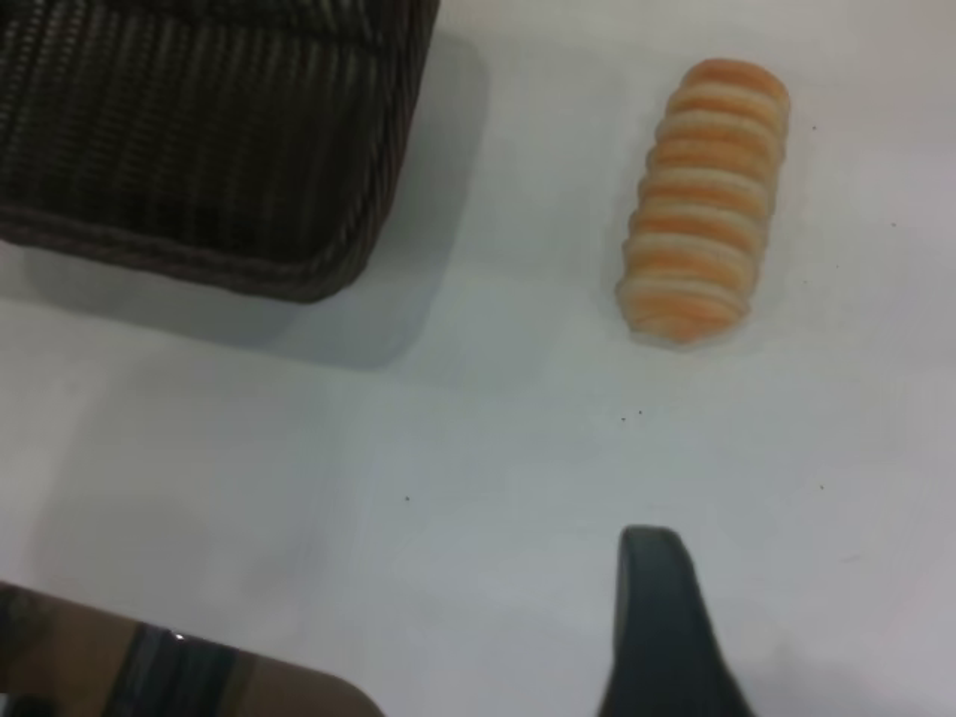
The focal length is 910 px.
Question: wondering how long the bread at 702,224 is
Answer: It measures roughly 14.3 cm.

